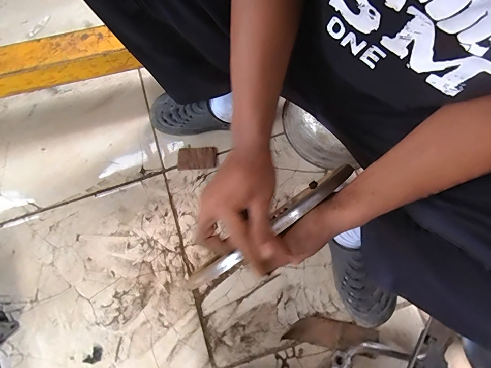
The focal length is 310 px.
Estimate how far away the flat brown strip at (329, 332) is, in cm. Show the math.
Opposite edges: (293, 323), (377, 341)
Physical size ~ 16.5 cm
Size in pixels = sqrt((377 - 293)**2 + (341 - 323)**2) = 86 px
Distance from the camera = focal length * physical size / size in pixels = 310 * 16.5 / 86 = 59.5 cm
